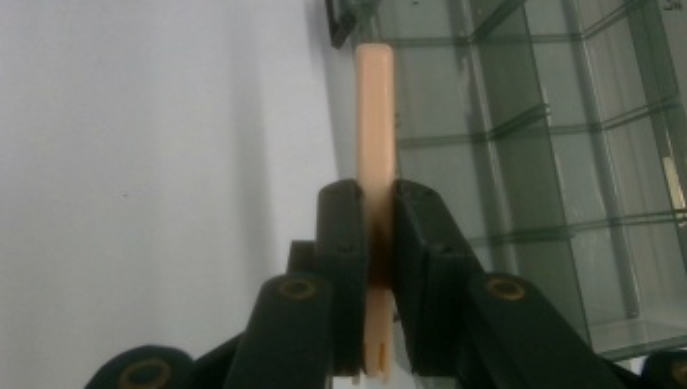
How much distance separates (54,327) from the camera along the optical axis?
167 mm

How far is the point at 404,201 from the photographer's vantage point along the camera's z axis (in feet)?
0.286

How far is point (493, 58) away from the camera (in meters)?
0.205

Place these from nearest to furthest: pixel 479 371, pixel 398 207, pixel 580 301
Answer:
pixel 479 371
pixel 398 207
pixel 580 301

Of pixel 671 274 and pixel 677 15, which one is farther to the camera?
pixel 677 15

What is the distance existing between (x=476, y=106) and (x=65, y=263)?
0.188 metres

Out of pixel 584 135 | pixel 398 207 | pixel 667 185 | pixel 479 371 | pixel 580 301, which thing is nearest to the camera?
pixel 479 371

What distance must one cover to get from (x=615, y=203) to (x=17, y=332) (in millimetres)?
264

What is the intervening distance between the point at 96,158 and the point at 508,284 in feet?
0.547

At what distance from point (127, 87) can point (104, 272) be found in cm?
7.5

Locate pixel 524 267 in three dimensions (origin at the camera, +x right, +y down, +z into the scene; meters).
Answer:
(0.080, 0.032, 0.201)

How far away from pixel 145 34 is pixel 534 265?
0.193 m

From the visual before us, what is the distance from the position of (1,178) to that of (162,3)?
0.097 m

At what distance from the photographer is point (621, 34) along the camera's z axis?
8.32 inches

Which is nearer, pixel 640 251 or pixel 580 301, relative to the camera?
pixel 580 301

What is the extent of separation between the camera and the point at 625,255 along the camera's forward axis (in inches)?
8.57

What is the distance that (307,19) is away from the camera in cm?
20.4

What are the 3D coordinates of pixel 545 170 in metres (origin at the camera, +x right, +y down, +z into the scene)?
(0.080, -0.009, 0.180)

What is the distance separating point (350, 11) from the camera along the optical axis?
0.176m

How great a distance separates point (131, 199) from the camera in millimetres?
178

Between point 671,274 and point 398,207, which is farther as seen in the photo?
point 671,274

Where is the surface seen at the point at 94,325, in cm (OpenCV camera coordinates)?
(-9.5, 5.0, 17.0)

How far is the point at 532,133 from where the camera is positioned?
0.604 feet
